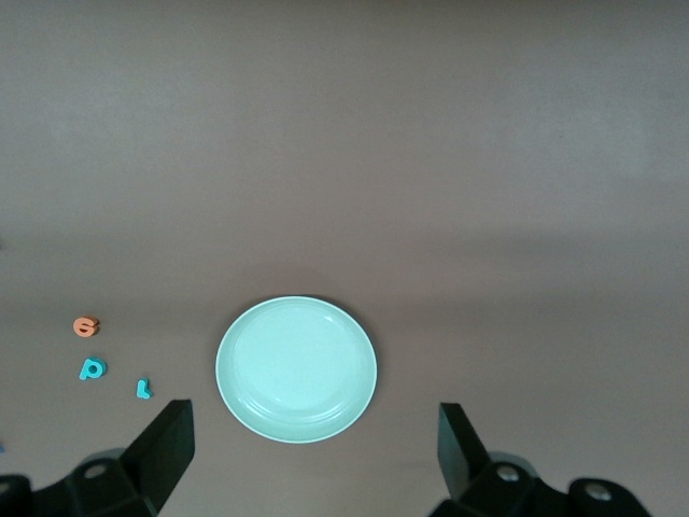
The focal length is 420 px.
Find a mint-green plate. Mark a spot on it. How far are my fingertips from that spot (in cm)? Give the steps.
Where the fingertips would meet: pixel (319, 411), depth ~ 16.4 cm
Mint-green plate: pixel (295, 363), depth ~ 53.1 cm
Ahead = object depth - fingertip depth = 53.1 - 16.4 = 36.7 cm
Right of the fingertips ~ -5.5 cm
Down from the fingertips ~ 7.2 cm
Straight-line distance = sqrt(ahead**2 + right**2 + down**2) = sqrt(36.7**2 + (-5.5)**2 + 7.2**2) = 37.8 cm
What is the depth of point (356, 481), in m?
0.576
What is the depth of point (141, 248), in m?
0.499
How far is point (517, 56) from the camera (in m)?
0.457
